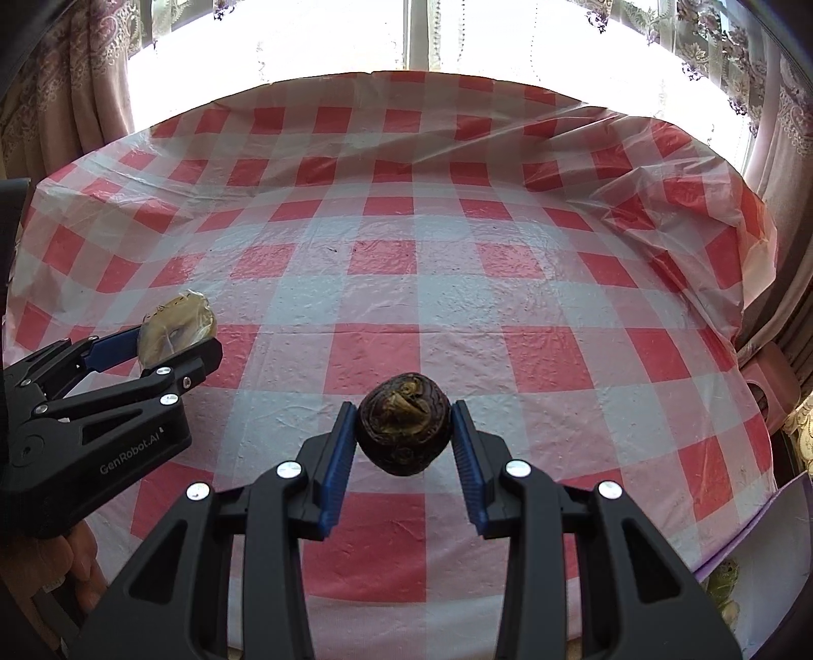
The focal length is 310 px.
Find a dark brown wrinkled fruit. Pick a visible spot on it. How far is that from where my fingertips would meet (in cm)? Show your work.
Where the fingertips would meet: pixel (407, 420), depth: about 12.9 cm
Dark brown wrinkled fruit: pixel (403, 432), depth: about 10.5 cm
Ahead = object depth - fingertip depth = 10.5 - 12.9 = -2.4 cm
Right of the fingertips: about -0.2 cm
Down from the fingertips: about -0.2 cm
Distance = sqrt(ahead^2 + right^2 + down^2) = sqrt((-2.4)^2 + (-0.2)^2 + (-0.2)^2) = 2.4 cm
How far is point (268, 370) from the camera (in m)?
0.184
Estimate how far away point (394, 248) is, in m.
0.278
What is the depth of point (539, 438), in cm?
15.4
